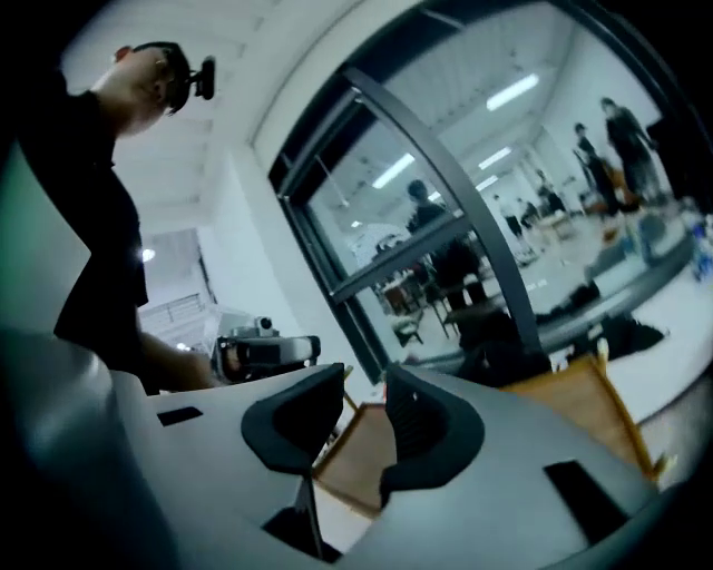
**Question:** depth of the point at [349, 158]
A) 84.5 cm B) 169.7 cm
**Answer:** A

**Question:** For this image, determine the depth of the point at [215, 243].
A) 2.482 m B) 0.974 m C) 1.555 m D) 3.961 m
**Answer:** C

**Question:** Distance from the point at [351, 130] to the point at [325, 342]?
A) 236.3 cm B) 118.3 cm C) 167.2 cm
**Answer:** B

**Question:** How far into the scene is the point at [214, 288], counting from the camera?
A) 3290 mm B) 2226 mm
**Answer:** B

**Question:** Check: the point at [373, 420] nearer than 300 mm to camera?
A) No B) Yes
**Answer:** A

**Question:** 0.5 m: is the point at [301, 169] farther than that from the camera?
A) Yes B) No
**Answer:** A

